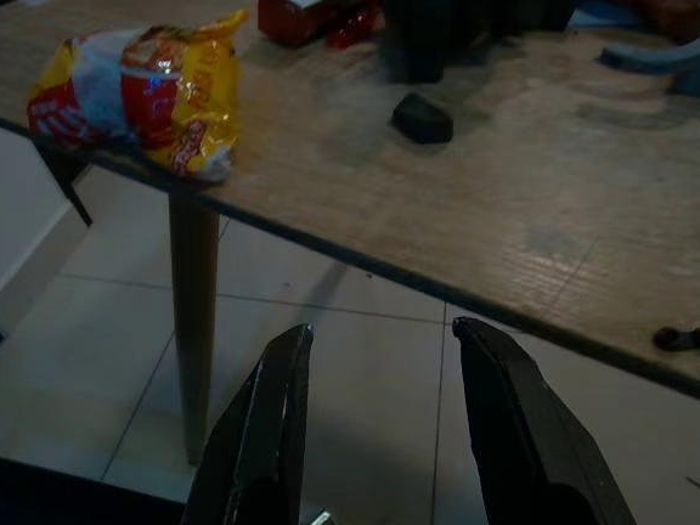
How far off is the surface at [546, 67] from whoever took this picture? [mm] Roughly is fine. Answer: 290mm
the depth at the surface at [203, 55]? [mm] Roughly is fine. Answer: 217mm
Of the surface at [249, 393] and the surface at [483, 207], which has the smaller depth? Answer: the surface at [249, 393]
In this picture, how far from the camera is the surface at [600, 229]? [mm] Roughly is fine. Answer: 200mm
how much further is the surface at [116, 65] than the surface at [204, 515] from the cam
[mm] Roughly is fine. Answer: 148mm
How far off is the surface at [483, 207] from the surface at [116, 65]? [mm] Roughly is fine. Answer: 167mm
